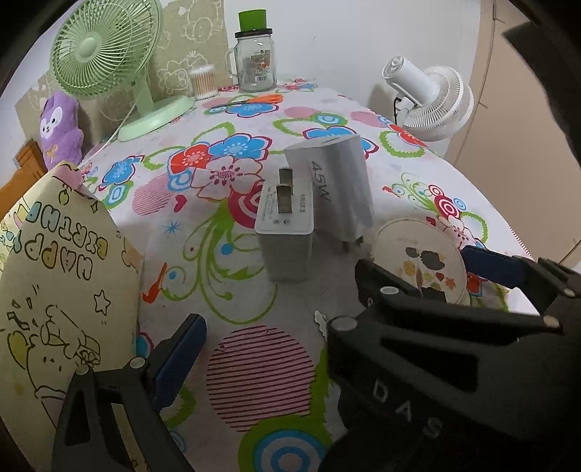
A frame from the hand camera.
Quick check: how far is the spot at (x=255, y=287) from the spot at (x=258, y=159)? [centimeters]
13.4

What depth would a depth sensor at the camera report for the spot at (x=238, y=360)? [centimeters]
10.5

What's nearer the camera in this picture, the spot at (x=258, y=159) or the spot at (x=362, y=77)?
spot at (x=258, y=159)

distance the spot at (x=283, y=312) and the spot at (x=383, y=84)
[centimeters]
81.5

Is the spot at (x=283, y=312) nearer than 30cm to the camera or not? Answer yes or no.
Yes.

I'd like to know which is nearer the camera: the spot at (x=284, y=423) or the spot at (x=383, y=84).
spot at (x=284, y=423)

